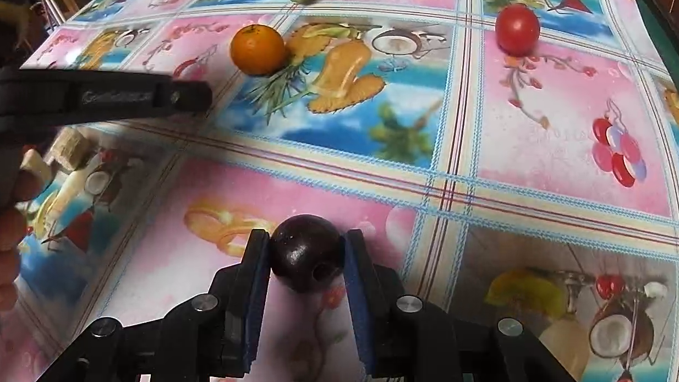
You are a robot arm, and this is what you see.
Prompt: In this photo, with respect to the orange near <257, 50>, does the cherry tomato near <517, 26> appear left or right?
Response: Right

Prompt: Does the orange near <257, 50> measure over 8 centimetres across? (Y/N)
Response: N

